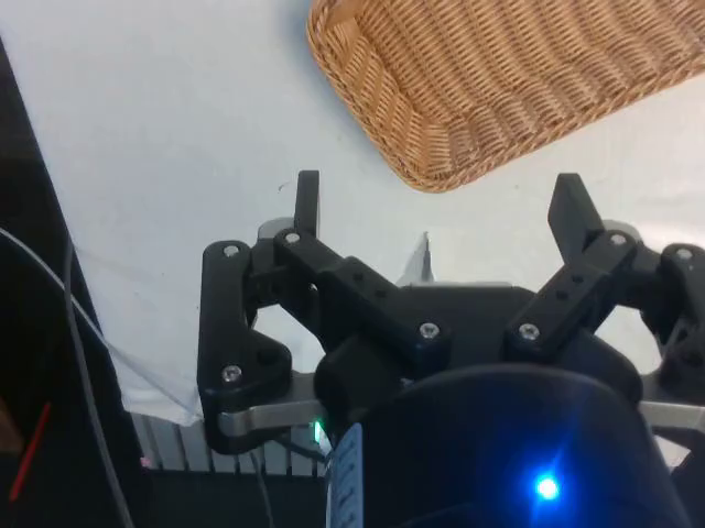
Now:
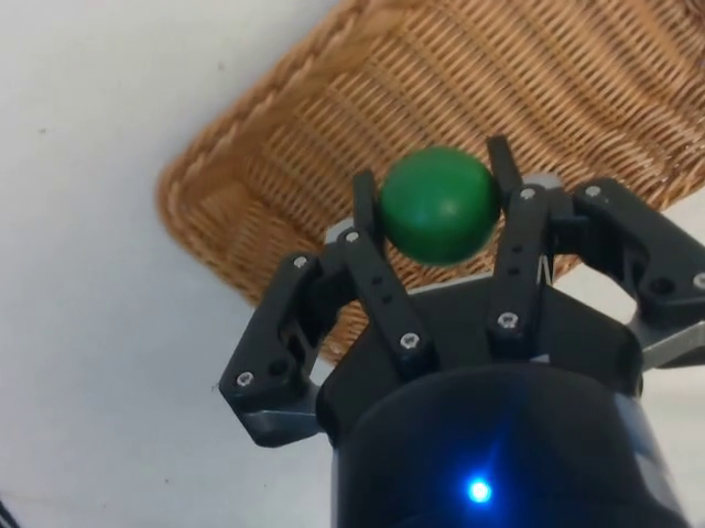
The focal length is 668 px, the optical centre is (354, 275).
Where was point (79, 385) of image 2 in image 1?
[174, 166]
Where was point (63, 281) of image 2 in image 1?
[189, 75]
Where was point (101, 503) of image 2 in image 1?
[160, 271]
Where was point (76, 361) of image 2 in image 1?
[178, 145]
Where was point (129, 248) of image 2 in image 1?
[250, 57]
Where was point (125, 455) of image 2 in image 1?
[192, 232]
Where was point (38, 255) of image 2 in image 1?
[175, 50]
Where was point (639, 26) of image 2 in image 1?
out of view
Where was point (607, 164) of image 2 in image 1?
[621, 55]
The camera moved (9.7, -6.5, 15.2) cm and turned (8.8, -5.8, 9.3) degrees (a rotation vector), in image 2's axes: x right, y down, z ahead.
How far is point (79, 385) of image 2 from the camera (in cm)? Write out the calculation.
Same point in image 1: (174, 166)
Lens distortion: small
With the camera's turn undone = (174, 166) rotated by (-8.8, 5.8, -9.3) degrees = (240, 294)
Parallax in x = 240 - 79 = 161 px
Pixels from centre = 240 - 354 = -114 px
Depth = (focal length * move right - pixels from centre * move ahead) / parallax = (668 * 9.7 - (-114) * 15.2) / 161 = (6479.6 - (-1732.8)) / 161 = 8212.4 / 161 = 51.0 cm
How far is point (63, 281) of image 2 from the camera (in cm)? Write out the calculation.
Same point in image 1: (189, 75)
Lens distortion: small
With the camera's turn undone = (189, 75) rotated by (-8.8, 5.8, -9.3) degrees = (243, 207)
Parallax in x = 243 - 63 = 180 px
Pixels from centre = 243 - 354 = -111 px
Depth = (focal length * move right - pixels from centre * move ahead) / parallax = (668 * 9.7 - (-111) * 15.2) / 180 = (6479.6 - (-1687.2)) / 180 = 8166.8 / 180 = 45.4 cm
